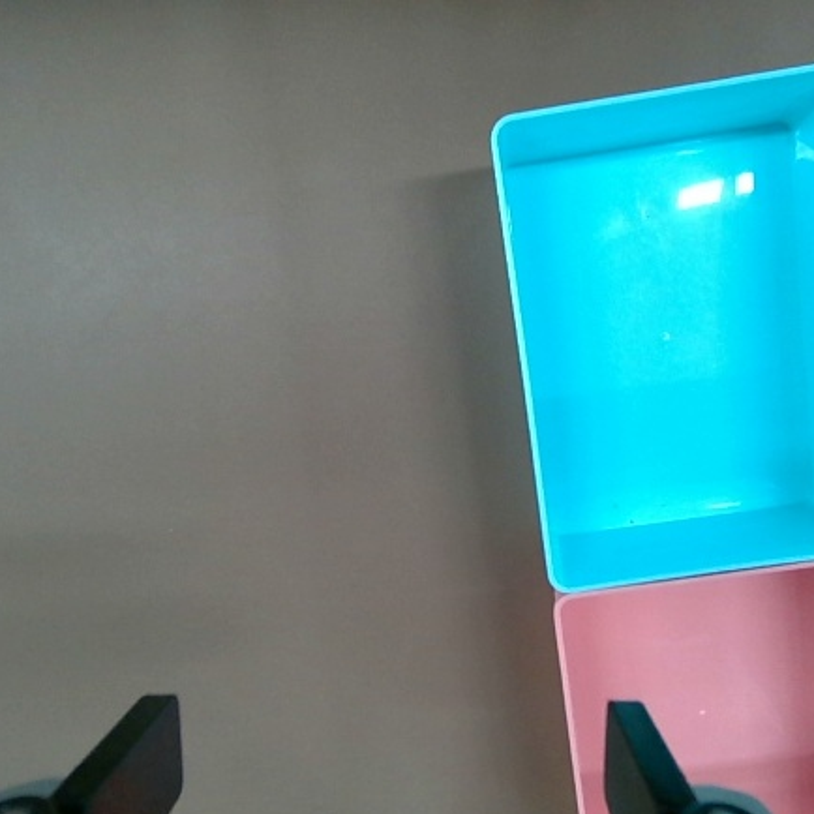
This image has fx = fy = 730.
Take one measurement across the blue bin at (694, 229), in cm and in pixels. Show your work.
True size ≈ 31.0 cm
Edges: (680, 89), (743, 567)
Size in pixels = √((743 − 680)² + (567 − 89)²) = 482 px
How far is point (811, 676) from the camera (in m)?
0.582
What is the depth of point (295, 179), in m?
0.543
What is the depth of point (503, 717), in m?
0.610
